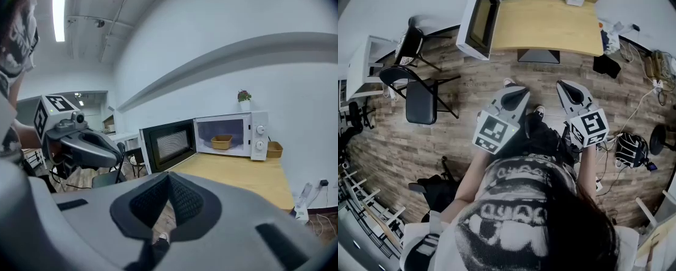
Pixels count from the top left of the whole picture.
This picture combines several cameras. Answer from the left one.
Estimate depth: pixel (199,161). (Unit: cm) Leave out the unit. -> 53.9
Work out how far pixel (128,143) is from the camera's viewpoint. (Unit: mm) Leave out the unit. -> 1896
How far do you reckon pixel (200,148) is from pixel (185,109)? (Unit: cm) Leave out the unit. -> 54.1
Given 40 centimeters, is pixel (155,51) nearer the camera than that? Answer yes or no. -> No
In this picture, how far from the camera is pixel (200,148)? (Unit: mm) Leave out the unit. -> 624
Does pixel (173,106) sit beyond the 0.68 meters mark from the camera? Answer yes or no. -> Yes
